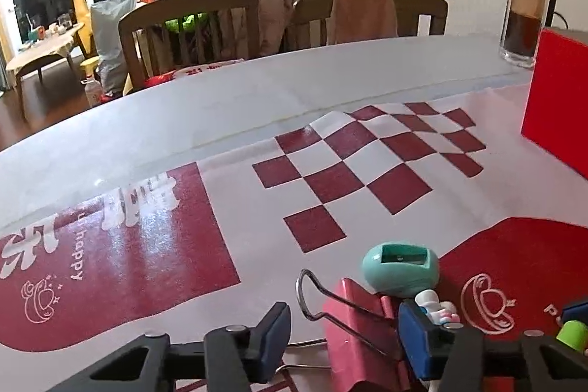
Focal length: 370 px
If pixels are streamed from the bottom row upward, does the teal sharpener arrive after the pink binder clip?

yes

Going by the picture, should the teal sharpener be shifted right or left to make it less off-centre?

left

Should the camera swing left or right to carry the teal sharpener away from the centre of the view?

left

